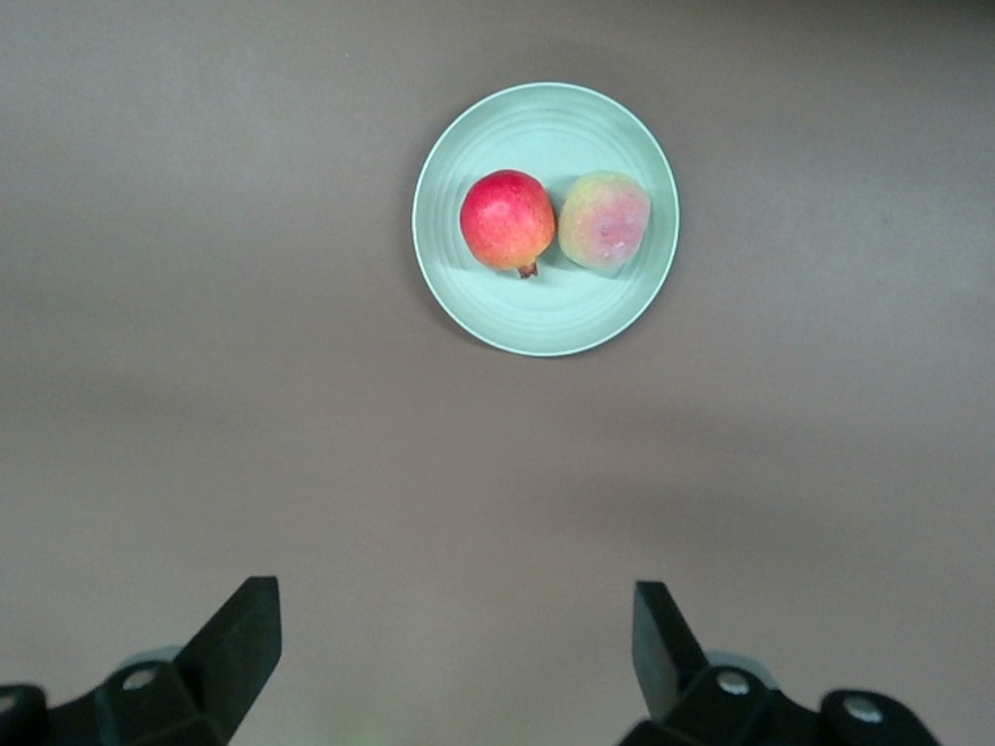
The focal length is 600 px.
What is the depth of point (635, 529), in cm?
58.3
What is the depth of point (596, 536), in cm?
58.5
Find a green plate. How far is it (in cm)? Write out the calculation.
Location: (551, 131)
Opposite edges: (450, 315), (641, 123)
Apparent size = √((641 - 450)² + (315 - 123)²) = 271 px
Actual size ≈ 22.6 cm
Depth = focal length × actual size / apparent size = 600 × 22.6 / 271 = 50.0 cm
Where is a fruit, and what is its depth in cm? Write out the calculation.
Location: (506, 213)
Opposite edges: (486, 265), (529, 175)
Apparent size = √((529 - 486)² + (265 - 175)²) = 100 px
Actual size ≈ 7.6 cm
Depth = focal length × actual size / apparent size = 600 × 7.6 / 100 = 45.6 cm
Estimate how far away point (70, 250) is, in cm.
53.2
